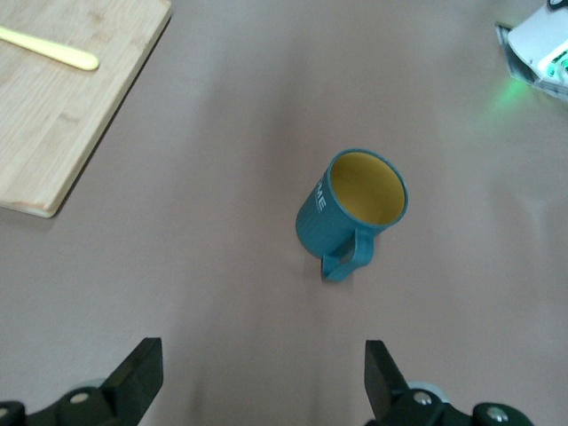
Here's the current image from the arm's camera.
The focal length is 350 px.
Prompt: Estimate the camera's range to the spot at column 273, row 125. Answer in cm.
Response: 43.0

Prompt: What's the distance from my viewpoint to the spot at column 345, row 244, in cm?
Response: 31.8

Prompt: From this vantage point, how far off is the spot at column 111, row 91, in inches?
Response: 14.1

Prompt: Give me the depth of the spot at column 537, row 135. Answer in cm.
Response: 61.7

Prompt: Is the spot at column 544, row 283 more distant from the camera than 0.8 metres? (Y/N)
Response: N

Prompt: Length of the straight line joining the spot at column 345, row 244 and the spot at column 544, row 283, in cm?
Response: 32.6

